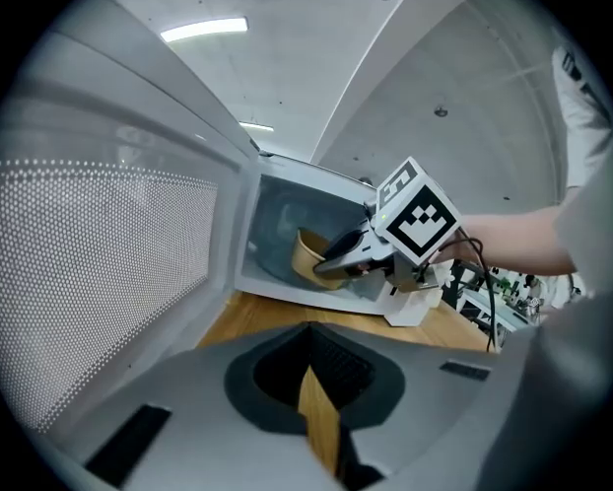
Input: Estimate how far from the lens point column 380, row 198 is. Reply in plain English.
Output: Somewhere near 150 mm.
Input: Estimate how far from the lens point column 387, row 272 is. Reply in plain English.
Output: Somewhere near 185 mm.
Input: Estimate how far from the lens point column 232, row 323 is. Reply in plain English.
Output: Somewhere near 190 mm.
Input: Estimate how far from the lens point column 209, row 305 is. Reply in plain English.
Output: Somewhere near 164 mm.
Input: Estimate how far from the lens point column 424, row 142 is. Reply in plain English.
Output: Somewhere near 2504 mm.
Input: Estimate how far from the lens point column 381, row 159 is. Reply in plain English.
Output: Somewhere near 3876 mm.
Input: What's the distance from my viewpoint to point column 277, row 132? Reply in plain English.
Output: That's 3882 mm.
